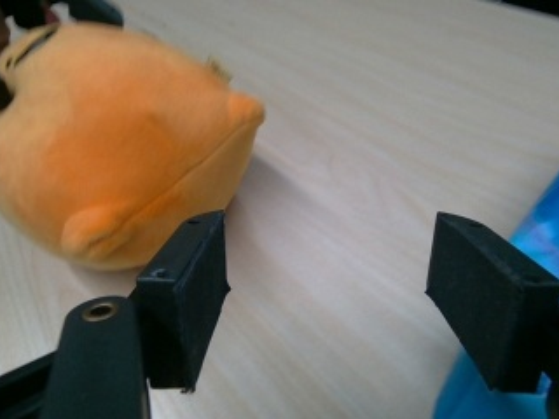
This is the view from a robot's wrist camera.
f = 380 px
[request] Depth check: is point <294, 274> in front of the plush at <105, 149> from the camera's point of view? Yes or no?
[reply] No.
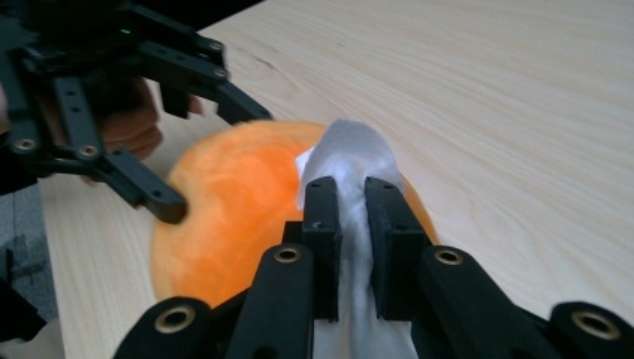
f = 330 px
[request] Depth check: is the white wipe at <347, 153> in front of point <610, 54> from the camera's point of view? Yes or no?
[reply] Yes.
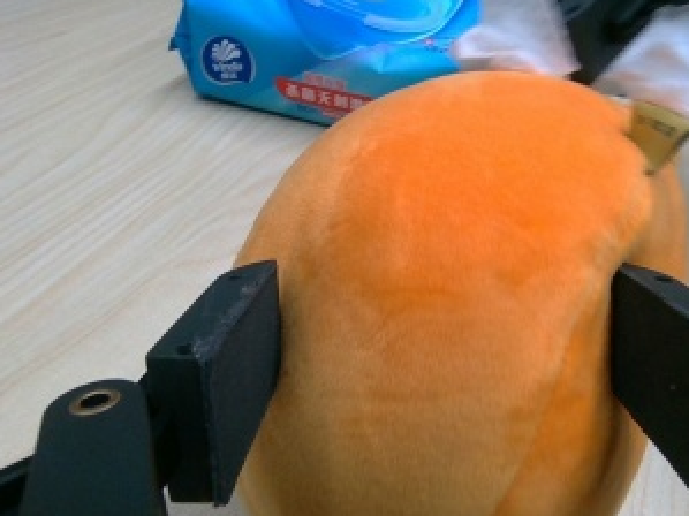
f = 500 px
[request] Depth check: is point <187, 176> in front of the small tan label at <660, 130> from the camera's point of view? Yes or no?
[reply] No.
